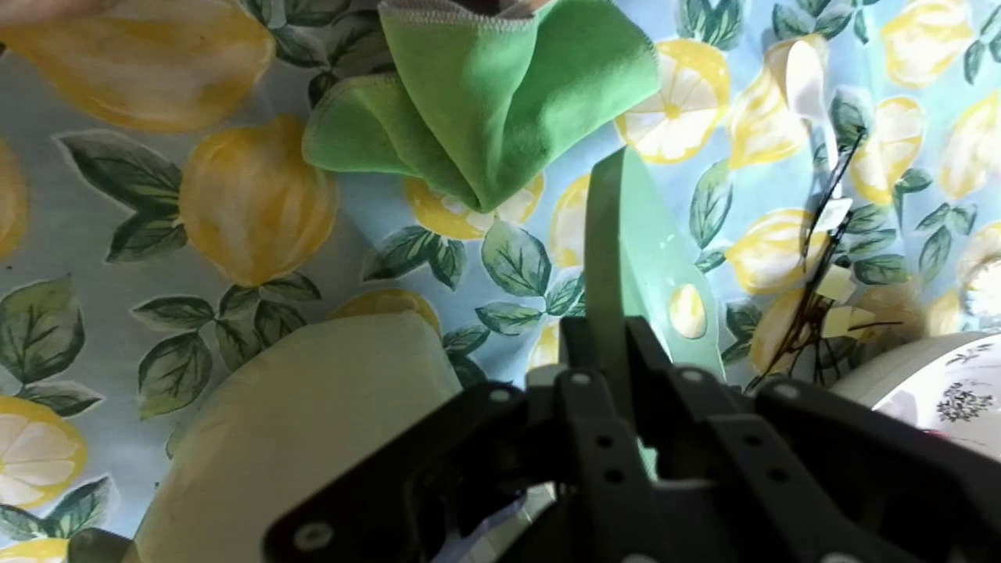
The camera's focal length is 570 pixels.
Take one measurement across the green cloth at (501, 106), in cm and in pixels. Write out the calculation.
Actual span ≈ 15.5 cm
Edges: (317, 106), (631, 106)
Span in pixels = 631 - 317 = 314 px
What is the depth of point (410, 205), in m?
0.30
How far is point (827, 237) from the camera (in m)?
0.42
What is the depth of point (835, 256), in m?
0.43
